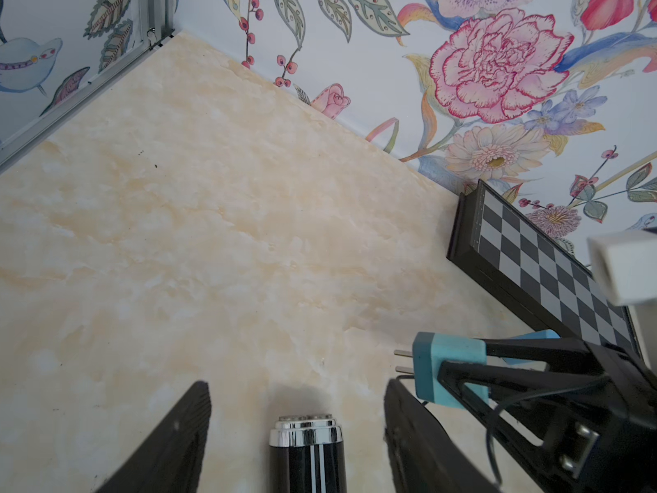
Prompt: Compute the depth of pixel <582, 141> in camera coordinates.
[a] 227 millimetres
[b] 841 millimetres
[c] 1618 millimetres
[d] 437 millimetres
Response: [d]

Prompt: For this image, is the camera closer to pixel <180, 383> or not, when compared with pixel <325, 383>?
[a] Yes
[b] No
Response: [a]

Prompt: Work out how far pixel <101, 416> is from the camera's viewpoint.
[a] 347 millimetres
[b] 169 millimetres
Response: [b]

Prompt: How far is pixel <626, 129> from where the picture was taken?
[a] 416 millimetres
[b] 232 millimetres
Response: [a]

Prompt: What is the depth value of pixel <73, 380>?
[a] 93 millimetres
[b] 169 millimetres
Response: [b]

